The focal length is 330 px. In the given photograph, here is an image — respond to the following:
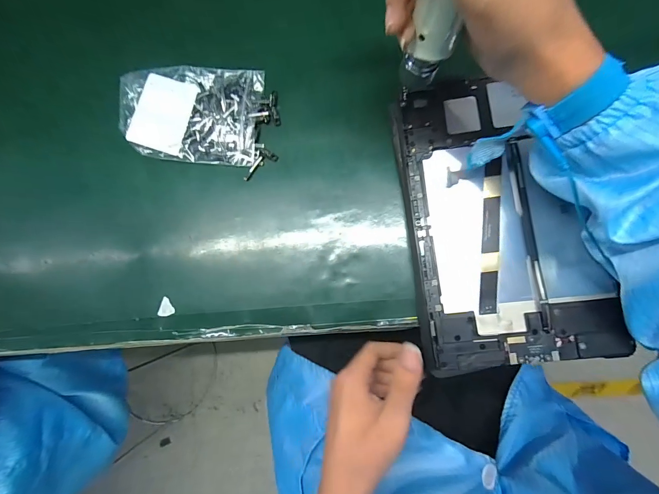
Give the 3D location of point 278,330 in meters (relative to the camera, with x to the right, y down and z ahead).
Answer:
(-0.048, 0.078, 0.305)

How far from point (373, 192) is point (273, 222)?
0.101m

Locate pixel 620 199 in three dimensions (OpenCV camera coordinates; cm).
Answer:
(16.6, -2.7, 18.6)

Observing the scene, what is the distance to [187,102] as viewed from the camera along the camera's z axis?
1.049 ft

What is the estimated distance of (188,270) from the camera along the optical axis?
0.318 m

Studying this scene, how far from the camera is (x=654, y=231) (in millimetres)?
184

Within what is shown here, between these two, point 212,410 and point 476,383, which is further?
point 212,410

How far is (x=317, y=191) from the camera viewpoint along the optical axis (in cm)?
31.3

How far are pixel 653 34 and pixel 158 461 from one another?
2220 mm

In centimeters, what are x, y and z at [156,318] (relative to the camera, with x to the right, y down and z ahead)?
(-17.0, 7.0, 31.9)

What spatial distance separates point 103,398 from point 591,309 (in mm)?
741

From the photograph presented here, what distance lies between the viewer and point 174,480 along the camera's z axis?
103.6cm

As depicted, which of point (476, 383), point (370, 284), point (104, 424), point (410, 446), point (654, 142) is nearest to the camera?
point (654, 142)

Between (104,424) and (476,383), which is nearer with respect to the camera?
(476,383)

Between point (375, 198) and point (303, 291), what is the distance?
110mm

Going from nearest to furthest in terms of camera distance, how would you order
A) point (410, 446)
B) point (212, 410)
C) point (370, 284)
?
point (370, 284)
point (410, 446)
point (212, 410)

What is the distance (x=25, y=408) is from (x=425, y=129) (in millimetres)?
640

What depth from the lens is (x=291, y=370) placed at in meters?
0.503

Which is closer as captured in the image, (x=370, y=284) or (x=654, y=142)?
(x=654, y=142)

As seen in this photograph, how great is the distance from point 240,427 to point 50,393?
26.69 inches

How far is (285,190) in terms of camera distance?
0.317 m

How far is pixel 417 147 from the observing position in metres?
0.281

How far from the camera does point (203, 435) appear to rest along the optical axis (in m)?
1.044
